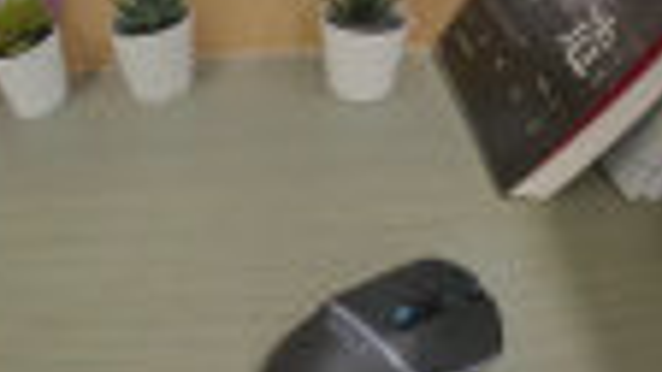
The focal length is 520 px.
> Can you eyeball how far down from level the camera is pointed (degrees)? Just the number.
44
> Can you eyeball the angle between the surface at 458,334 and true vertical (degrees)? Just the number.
61
